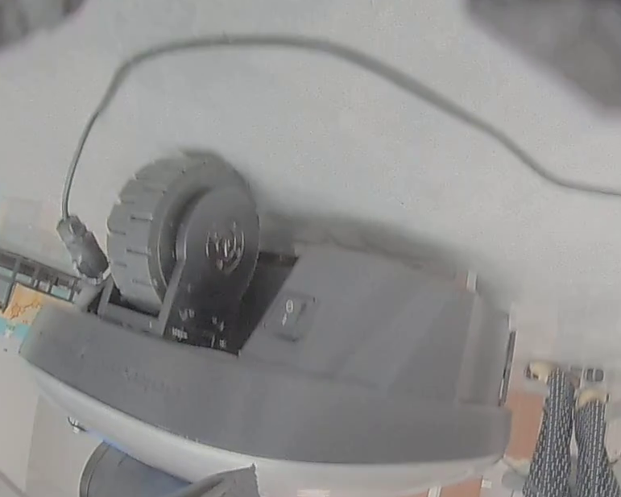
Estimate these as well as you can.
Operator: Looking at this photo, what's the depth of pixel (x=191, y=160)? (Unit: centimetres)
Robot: 34.6
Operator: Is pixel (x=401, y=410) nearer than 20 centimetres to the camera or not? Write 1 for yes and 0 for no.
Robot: 0
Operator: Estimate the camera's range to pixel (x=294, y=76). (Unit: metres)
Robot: 0.232
